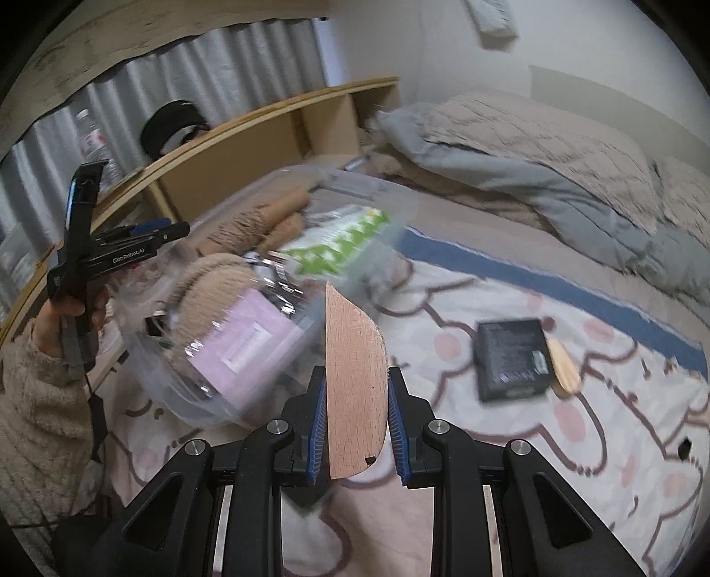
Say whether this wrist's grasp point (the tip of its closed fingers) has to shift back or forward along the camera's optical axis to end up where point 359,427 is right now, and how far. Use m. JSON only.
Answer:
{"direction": "back", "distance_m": 0.027}

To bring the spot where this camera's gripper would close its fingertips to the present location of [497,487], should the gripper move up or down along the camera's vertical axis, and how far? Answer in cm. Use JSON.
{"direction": "down", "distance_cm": 2.1}

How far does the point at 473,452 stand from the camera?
65 mm

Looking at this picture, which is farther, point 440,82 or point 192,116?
point 440,82

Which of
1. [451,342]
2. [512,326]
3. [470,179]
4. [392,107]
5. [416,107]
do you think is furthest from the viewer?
[392,107]

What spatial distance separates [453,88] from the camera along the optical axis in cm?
77.1

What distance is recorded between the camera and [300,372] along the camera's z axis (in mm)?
313

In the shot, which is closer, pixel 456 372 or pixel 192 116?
pixel 456 372

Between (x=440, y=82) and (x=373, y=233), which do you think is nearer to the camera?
(x=373, y=233)

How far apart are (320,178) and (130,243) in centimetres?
32.0

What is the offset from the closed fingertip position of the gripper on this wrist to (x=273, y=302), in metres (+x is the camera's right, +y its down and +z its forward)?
(-0.081, -0.039, 0.124)

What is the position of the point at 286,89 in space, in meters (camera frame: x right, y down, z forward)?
(-0.281, -0.858, 0.814)

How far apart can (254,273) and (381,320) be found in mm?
236

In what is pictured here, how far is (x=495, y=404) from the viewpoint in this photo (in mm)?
306

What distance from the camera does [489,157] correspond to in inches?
20.96

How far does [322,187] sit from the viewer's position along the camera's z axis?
0.430 m

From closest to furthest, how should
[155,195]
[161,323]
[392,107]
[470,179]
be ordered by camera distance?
[161,323]
[155,195]
[470,179]
[392,107]

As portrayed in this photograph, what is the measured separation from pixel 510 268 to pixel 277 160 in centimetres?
89.0

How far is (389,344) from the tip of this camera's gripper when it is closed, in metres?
0.291

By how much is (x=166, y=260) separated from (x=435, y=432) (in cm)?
72.8

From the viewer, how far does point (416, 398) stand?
0.313 ft

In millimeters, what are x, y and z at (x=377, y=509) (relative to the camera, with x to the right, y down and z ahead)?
(23, 231, 247)

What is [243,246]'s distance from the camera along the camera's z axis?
358 millimetres

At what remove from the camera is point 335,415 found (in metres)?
0.104

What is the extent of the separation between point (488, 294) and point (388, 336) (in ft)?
0.585

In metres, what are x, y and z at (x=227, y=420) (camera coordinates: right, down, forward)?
(-0.096, 0.085, 0.174)
